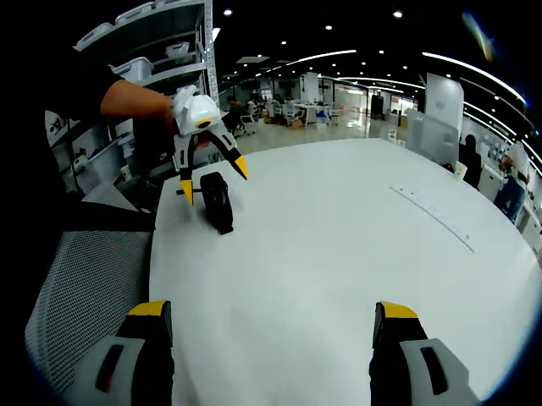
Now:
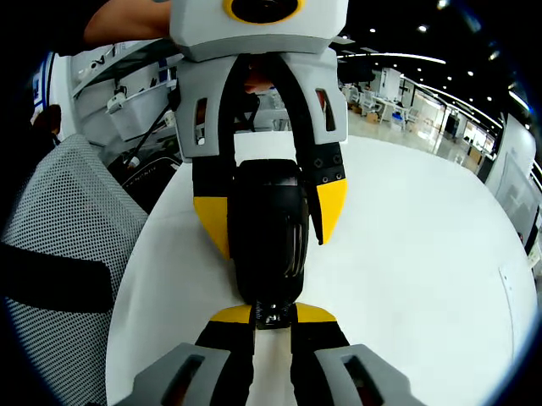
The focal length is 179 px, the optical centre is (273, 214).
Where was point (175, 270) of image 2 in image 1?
[183, 230]
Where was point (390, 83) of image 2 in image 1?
[309, 86]
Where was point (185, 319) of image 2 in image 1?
[194, 243]
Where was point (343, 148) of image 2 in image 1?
[257, 159]
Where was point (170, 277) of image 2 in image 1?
[181, 234]
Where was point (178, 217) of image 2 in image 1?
[175, 215]
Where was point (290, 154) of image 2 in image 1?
[225, 173]
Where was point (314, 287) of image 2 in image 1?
[245, 215]
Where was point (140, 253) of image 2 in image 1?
[160, 234]
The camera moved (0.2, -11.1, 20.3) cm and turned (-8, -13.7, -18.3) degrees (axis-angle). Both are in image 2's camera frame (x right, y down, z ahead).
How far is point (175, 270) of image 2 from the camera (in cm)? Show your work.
In image 1: (183, 230)
Lens distortion: too large to triangulate
Depth by eye ~ 14.6 cm
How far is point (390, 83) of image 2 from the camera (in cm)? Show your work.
In image 1: (309, 86)
Lens distortion: too large to triangulate
Depth by eye ~ 323.6 cm
